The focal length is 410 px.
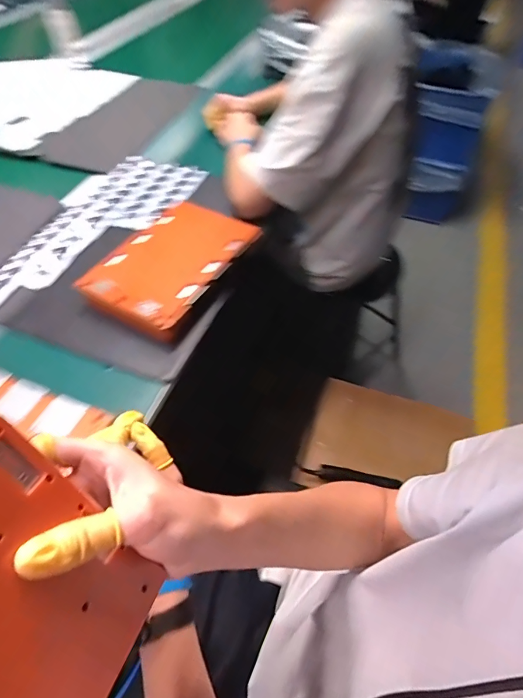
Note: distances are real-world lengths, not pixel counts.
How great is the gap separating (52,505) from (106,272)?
44.7cm

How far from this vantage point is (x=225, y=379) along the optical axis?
105.7cm

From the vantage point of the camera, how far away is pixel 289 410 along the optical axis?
1.065m

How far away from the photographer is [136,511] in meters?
0.221

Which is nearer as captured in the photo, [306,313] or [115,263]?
[115,263]

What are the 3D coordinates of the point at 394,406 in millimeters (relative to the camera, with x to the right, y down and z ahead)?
(340, 148, 1051)

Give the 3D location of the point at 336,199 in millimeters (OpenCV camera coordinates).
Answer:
(146, -292, 798)

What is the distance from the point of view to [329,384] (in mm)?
1097

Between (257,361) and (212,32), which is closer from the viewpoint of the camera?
(257,361)

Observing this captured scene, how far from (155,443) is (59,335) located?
13.81 inches

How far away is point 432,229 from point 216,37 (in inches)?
39.54

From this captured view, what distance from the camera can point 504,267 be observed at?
1.333m

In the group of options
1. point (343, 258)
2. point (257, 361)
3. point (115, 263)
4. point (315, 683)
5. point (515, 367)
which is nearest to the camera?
point (315, 683)

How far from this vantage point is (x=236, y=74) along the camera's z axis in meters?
1.170

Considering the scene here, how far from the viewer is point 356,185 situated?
77.0cm

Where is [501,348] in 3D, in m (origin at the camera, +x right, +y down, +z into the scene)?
(0.884, -0.001, 1.507)

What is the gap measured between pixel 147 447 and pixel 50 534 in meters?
0.155

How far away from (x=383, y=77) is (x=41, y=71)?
94.8cm

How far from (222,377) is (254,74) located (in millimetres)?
840

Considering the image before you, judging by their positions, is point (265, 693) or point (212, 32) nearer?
point (265, 693)

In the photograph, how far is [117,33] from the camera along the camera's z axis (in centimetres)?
144.0

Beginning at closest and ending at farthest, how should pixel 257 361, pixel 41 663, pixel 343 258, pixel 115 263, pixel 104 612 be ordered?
pixel 41 663, pixel 104 612, pixel 115 263, pixel 343 258, pixel 257 361

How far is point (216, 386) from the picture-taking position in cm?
104.3
